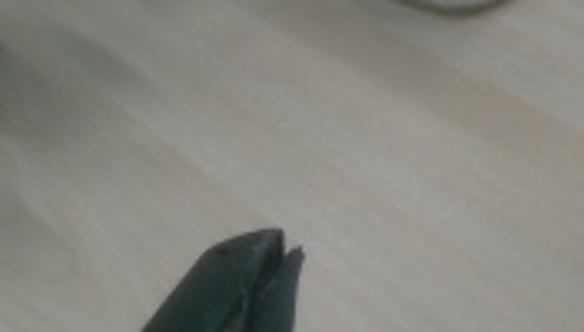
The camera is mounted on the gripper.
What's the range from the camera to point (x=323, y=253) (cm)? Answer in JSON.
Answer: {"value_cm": 18.9}
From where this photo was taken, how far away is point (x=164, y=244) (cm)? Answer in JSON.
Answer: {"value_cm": 20.2}
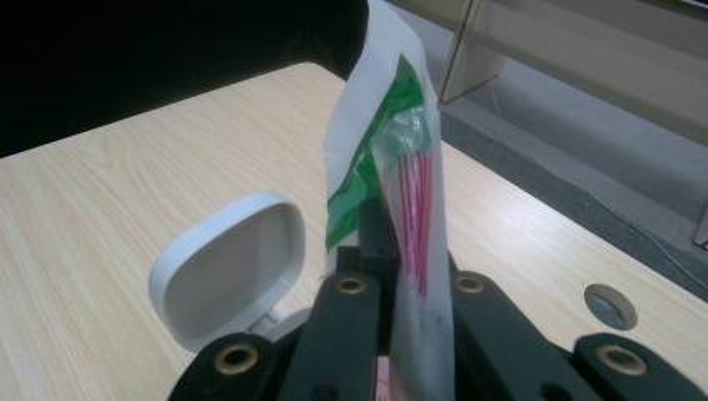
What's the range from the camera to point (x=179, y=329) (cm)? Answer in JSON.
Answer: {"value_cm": 15.3}
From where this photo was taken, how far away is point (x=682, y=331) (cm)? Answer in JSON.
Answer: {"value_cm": 34.0}
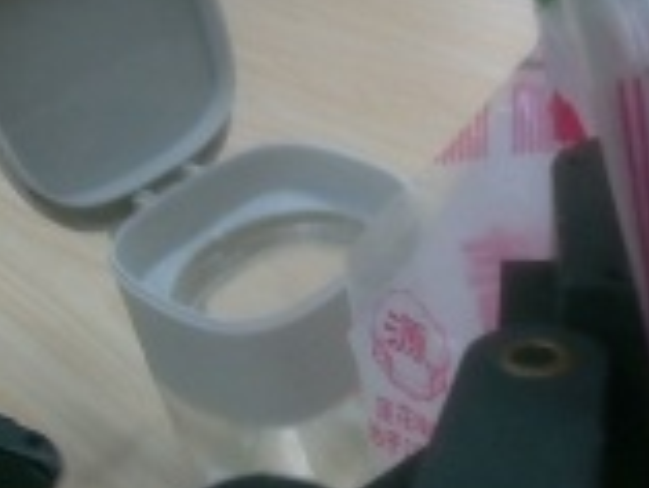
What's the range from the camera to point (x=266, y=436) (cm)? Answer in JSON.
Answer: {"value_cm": 25.8}
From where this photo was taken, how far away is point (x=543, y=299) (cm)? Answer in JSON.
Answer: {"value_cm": 8.6}
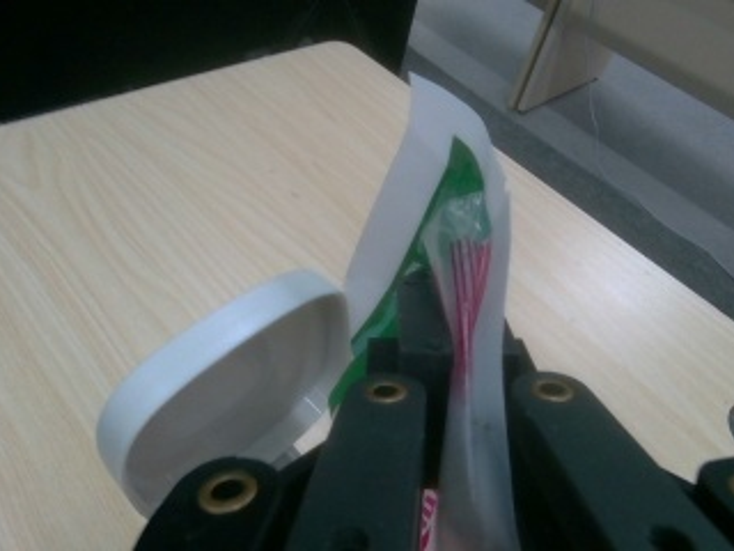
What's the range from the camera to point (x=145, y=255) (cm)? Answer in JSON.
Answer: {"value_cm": 34.6}
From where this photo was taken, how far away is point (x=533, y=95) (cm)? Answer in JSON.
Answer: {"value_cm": 173.4}
